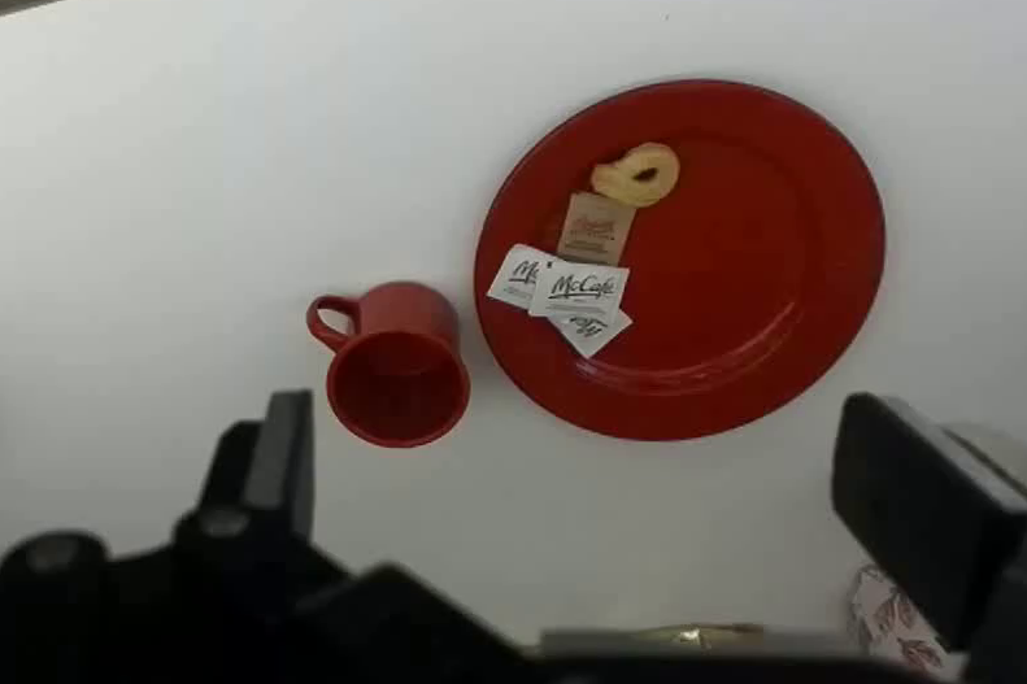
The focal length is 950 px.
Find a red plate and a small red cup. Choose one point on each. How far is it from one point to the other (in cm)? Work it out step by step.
Red plate: pixel (756, 253), depth ≈ 62.4 cm
Small red cup: pixel (397, 379), depth ≈ 68.6 cm
Offset across the image ≈ 25.0 cm
Depth offset = 68.6 - 62.4 = 6.2 cm
Distance = √(offset across the image² + depth offset²) = √(25.0² + 6.2²) = 25.8 cm
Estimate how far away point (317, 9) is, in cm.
57.4
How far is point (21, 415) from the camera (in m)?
0.74
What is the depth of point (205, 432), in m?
0.73
